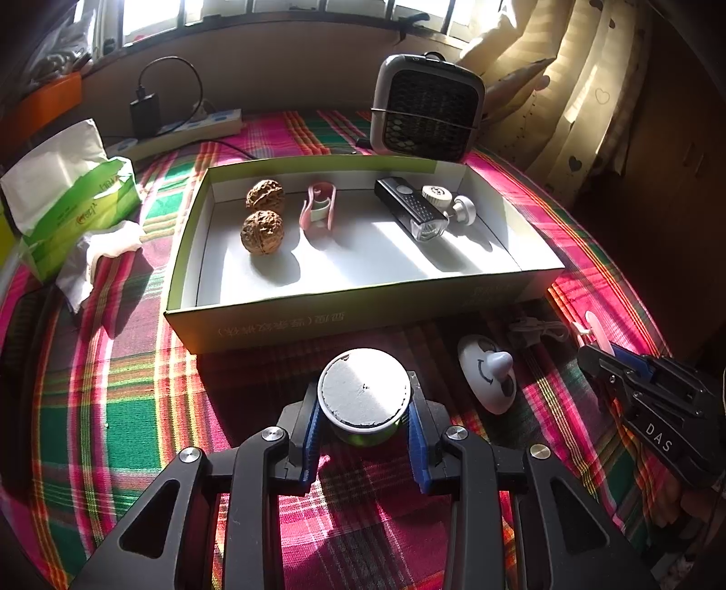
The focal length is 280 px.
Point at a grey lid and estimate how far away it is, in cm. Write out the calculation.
Location: (364, 394)
Opposite edges: (327, 418), (406, 371)
Span in pixels = sqrt((406 - 327)^2 + (418 - 371)^2) = 92 px
True span ≈ 3.4 cm
Depth = focal length * true span / span in pixels = 280 * 3.4 / 92 = 10.3 cm
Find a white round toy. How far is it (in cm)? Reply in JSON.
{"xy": [488, 379], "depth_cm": 11.8}
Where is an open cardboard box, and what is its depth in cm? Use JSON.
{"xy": [317, 325], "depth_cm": 13.0}
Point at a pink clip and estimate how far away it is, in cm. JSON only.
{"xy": [318, 209], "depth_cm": 18.7}
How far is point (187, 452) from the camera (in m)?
0.063
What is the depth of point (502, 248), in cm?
21.5
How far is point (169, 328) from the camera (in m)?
0.131
